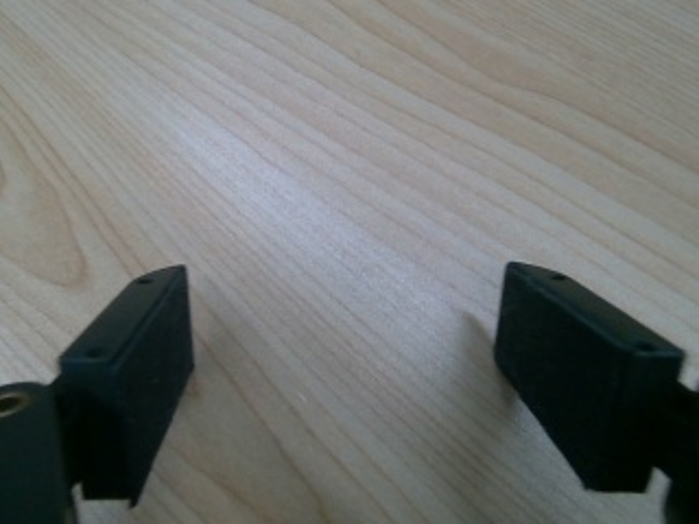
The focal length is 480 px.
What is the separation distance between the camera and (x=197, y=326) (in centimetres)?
10.8

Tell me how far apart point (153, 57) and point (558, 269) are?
0.429 ft

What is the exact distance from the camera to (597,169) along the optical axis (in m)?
0.14

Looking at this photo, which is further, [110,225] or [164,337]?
[110,225]

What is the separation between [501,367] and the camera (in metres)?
0.11

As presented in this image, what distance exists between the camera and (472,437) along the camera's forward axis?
0.10 metres

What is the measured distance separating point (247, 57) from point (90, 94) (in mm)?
48

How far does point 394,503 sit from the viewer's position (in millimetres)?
97

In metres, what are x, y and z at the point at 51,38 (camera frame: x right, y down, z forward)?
(-0.094, -0.071, 0.140)

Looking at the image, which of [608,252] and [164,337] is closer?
[164,337]

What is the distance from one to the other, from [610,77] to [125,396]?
16.3 cm

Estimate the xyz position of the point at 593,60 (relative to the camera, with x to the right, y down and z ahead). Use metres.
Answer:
(0.076, -0.064, 0.157)

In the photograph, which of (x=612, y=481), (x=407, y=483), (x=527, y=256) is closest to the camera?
(x=612, y=481)

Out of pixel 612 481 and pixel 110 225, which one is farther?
pixel 110 225

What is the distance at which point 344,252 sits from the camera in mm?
120

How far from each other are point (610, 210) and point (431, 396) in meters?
0.07

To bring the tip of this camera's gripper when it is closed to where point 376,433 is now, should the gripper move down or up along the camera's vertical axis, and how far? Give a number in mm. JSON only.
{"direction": "down", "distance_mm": 30}

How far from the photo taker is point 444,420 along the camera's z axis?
0.11 metres

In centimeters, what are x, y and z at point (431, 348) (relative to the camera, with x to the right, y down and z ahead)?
(1.9, 2.0, 11.2)

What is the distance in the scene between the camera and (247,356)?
106 mm

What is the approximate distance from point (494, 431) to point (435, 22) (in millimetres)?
126

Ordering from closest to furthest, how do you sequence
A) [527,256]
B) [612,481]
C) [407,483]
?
[612,481] → [407,483] → [527,256]

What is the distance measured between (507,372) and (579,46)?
113 mm

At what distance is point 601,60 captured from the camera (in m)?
0.16

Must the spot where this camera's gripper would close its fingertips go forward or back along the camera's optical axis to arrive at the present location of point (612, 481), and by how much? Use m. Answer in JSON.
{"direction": "back", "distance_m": 0.042}

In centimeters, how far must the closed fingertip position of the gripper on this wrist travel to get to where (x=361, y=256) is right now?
1.2

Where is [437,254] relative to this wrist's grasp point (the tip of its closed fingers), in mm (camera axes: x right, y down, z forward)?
(24, -8, 10)
